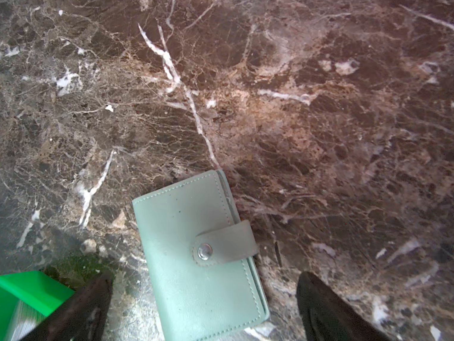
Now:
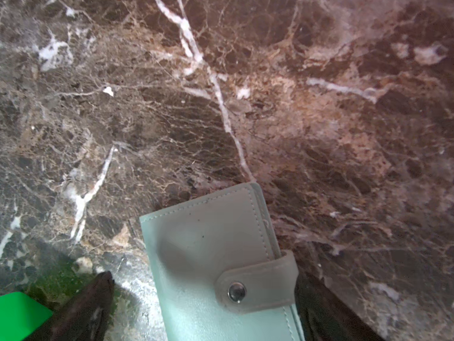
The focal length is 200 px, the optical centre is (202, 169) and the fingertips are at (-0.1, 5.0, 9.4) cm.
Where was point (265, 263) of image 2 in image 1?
[227, 228]
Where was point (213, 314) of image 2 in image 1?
[188, 270]
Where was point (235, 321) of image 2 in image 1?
[205, 274]
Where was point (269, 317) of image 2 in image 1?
[231, 268]
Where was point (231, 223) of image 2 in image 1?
[201, 200]
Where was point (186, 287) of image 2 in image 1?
[167, 251]
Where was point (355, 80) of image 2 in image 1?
[293, 89]
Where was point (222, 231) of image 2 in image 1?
[194, 206]
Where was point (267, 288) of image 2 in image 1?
[228, 246]
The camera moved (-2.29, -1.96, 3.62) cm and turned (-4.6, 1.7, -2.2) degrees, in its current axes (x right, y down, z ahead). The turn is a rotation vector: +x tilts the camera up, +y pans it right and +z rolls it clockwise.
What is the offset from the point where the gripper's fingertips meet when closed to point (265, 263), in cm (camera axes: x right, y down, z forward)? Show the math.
Match in image 1: (227, 228)
Lens distortion: small
Corrected for the turn = (227, 228) rotated by (4.6, -1.7, 2.2) degrees = (219, 212)
Disparity in y = 212 - 263 = -51 px
Pixels from centre = 212 - 169 = 43 px
Depth = (focal length · move down - pixels from centre · move ahead) / disparity = (200 · (-1.96) - 43 · 3.62) / (-51) = (-392 - 155.66) / (-51) = -547.66 / (-51) = 10.7 cm
Right of the camera ≈ 3.4 cm
Down from the camera ≈ 4.7 cm
Offset = (right, down, depth) - fingertips = (3.4, 4.7, 10.7) - (-0.1, 5.0, 9.4) = (3.5, -0.3, 1.3) cm
Would closing now pinch that exact spot? maybe
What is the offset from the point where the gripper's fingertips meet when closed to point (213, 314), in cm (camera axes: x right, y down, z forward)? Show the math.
Match in image 1: (188, 270)
Lens distortion: small
Corrected for the turn = (188, 270) rotated by (4.6, -1.7, 2.2) degrees = (179, 250)
Disparity in y = 250 - 314 = -64 px
Pixels from centre = 250 - 169 = 81 px
Depth = (focal length · move down - pixels from centre · move ahead) / disparity = (200 · (-1.96) - 81 · 3.62) / (-64) = (-392 - 293.22) / (-64) = -685.22 / (-64) = 10.7 cm
Right of the camera ≈ 0.6 cm
Down from the camera ≈ 7.3 cm
Offset = (right, down, depth) - fingertips = (0.6, 7.3, 10.7) - (-0.1, 5.0, 9.4) = (0.7, 2.3, 1.3) cm
Would closing now pinch that exact spot? no
